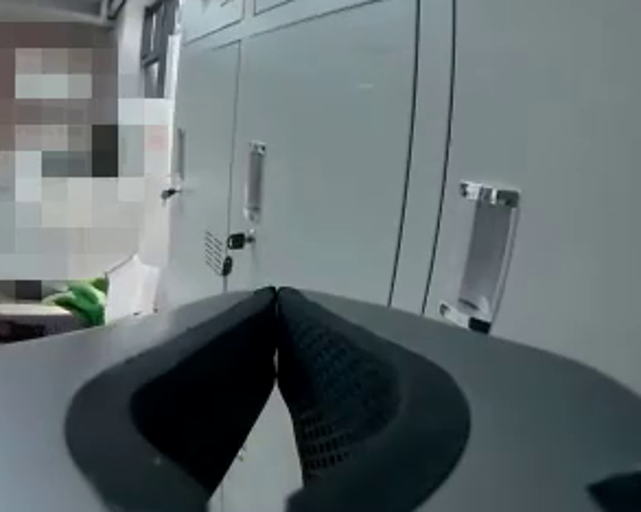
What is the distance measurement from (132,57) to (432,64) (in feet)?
13.77

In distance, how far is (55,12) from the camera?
102.62 inches

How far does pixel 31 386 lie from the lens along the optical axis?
0.06 m

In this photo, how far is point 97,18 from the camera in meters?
2.96

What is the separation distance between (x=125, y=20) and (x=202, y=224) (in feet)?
13.12

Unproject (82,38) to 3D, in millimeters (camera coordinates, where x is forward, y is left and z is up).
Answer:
(2965, 3139, 2594)

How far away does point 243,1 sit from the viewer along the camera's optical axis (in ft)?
1.23

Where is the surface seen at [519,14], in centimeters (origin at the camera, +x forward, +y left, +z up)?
(16.5, -14.1, 14.6)

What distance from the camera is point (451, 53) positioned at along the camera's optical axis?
207 millimetres

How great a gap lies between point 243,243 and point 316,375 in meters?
0.39

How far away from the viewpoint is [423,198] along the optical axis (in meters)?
0.26

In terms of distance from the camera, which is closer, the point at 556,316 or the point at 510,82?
the point at 510,82

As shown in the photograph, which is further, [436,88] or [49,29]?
[49,29]

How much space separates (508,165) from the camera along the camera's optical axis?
0.21 m

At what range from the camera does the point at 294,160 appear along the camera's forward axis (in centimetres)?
36.5

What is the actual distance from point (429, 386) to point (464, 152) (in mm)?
199

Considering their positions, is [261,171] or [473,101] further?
[261,171]
